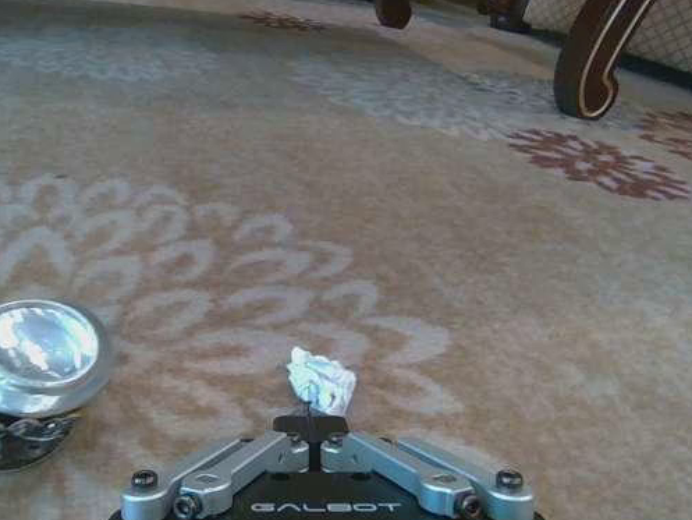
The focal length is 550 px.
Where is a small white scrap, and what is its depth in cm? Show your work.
Pixel: (322, 377)
Endpoints: (287, 371), (353, 396)
Size in the image = sqrt((353 - 287)^2 + (396 - 371)^2) = 71 px
Physical size: about 3.5 cm
Distance = focal length * physical size / size in the image = 550 * 3.5 / 71 = 27.1 cm
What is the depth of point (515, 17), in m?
1.663
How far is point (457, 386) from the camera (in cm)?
29.4
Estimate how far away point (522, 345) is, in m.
0.333
